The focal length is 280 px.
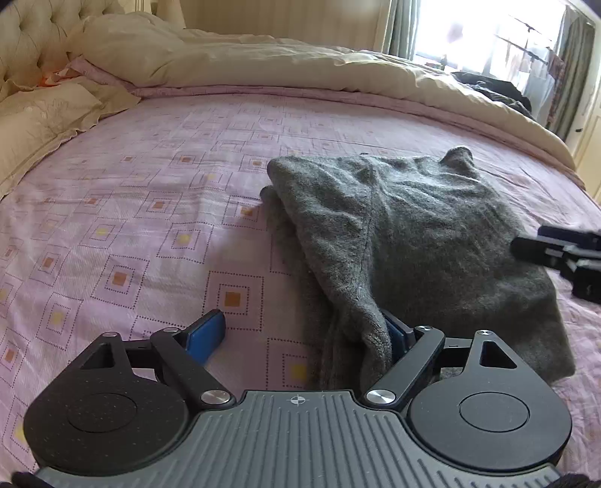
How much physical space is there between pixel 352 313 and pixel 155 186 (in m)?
0.223

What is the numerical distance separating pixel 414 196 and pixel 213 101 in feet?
1.538

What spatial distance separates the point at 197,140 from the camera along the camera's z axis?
327 mm

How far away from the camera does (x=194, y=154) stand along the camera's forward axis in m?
0.295

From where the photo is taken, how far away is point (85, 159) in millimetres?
289

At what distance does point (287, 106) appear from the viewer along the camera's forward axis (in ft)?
1.584

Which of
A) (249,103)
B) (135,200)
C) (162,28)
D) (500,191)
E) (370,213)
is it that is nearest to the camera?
(370,213)

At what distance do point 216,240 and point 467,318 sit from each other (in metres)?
0.174

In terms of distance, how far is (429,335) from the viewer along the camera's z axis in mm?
91

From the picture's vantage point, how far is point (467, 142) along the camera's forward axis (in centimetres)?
49.3

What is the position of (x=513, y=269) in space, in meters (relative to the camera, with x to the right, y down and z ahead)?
(0.141, 0.012, 0.141)

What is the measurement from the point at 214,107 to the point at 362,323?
477mm

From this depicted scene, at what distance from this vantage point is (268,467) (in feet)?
0.133

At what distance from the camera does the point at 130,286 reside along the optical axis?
16.0 centimetres

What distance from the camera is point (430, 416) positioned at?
5.1cm

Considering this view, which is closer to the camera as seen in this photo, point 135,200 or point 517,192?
point 135,200

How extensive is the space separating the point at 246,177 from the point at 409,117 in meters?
0.473

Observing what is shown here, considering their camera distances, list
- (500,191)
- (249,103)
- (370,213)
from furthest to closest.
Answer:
1. (249,103)
2. (500,191)
3. (370,213)

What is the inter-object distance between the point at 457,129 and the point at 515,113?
0.304 meters

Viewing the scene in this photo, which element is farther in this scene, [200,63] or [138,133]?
[200,63]

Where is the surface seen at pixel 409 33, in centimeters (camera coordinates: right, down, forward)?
(93.9, -182.1, 166.4)

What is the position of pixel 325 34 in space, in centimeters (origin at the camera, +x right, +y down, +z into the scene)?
(20.6, -156.9, 157.1)

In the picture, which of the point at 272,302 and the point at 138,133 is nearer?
the point at 272,302
